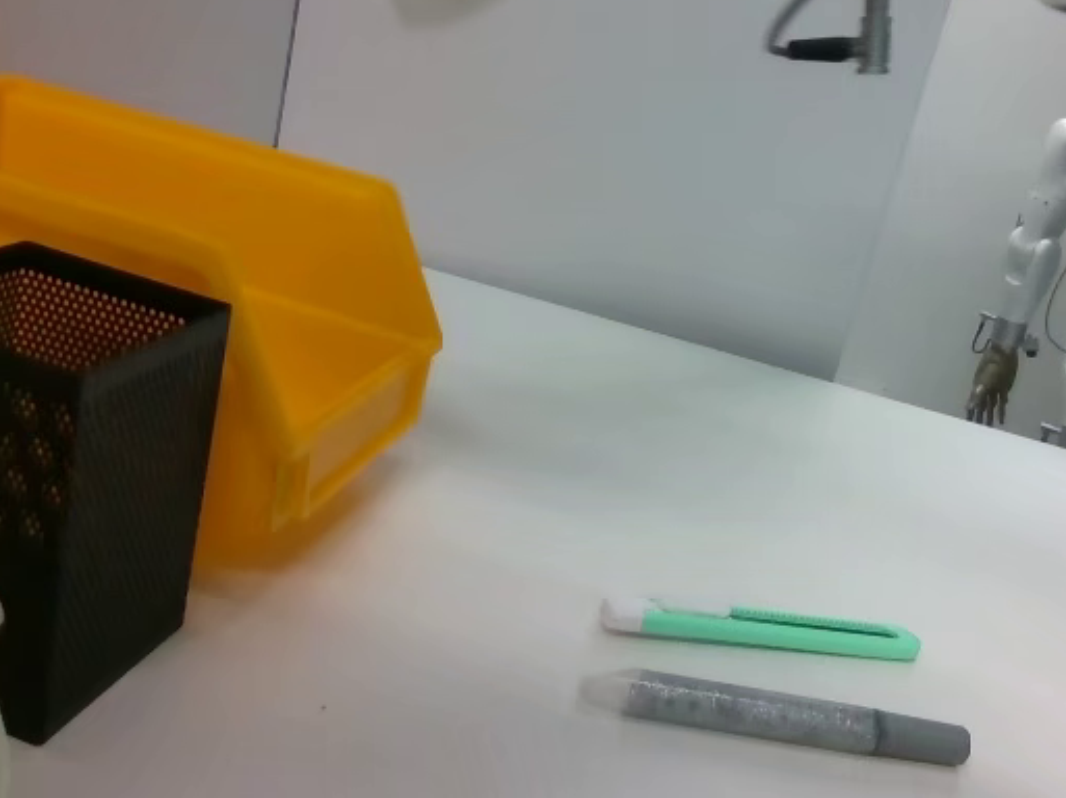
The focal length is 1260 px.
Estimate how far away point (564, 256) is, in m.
0.850
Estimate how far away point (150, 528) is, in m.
0.365
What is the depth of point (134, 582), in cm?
36.4
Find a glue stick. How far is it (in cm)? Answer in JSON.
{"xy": [771, 715], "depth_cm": 41.8}
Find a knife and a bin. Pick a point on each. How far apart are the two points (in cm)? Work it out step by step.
Knife: at (759, 630), depth ≈ 46.9 cm
Bin: at (183, 321), depth ≈ 37.7 cm
Offset across the image ≈ 21.8 cm
Depth offset = 46.9 - 37.7 = 9.2 cm
Straight-line distance = sqrt(offset across the image^2 + depth offset^2) = sqrt(21.8^2 + 9.2^2) = 23.7 cm
